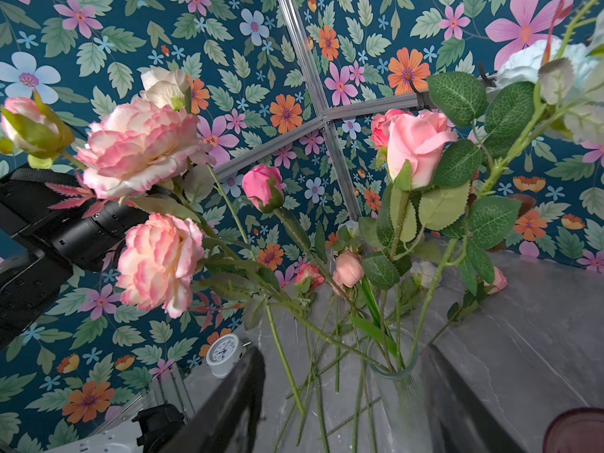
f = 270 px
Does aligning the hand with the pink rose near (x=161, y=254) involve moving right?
no
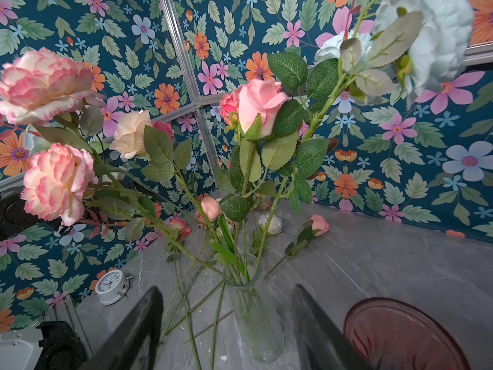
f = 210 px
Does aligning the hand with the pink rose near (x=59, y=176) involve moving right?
no
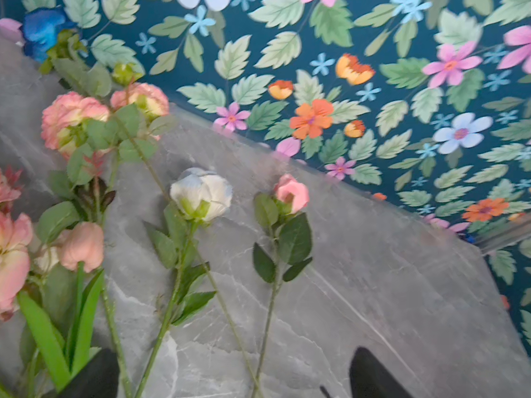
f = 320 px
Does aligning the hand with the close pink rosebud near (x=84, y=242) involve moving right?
no
